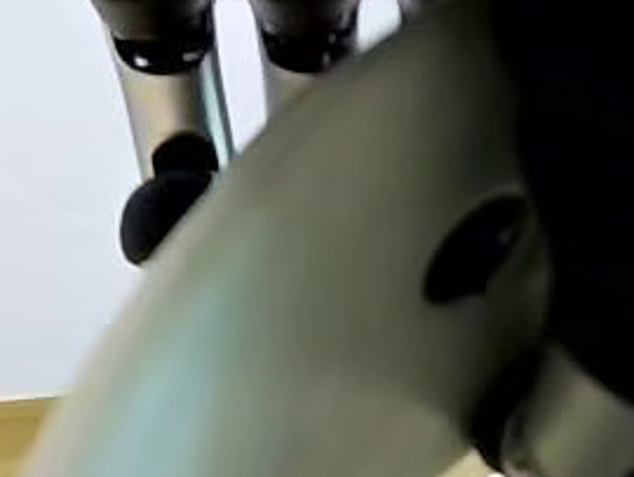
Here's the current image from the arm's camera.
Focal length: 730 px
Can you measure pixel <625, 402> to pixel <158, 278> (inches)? 1.7 inches.
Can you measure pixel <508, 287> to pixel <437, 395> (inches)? 0.6 inches.
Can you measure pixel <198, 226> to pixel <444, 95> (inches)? 0.9 inches.
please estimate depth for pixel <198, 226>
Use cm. 6.4 centimetres.
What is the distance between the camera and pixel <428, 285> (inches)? 2.8 inches.
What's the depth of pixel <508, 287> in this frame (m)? 0.076 metres.
